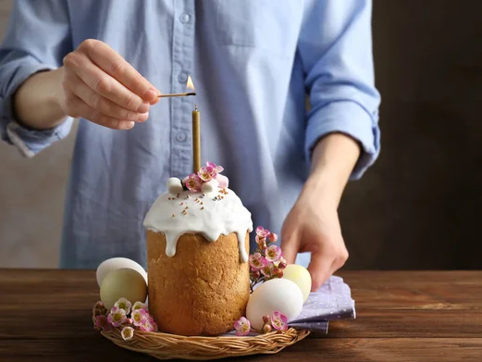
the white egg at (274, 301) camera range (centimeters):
107.2
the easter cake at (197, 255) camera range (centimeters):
107.3
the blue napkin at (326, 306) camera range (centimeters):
114.0
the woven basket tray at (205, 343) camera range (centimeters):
101.9
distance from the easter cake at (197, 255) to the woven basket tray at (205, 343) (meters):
0.101
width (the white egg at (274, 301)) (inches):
1.9
